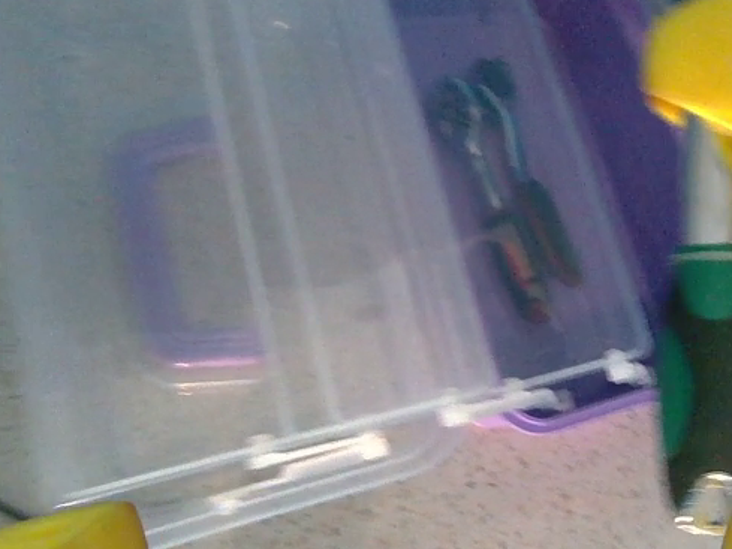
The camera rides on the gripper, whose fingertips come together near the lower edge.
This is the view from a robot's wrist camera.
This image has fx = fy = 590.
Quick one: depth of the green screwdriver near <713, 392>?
Depth: 5.0 inches.
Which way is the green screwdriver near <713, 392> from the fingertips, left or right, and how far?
Estimate: 2.4 inches right.
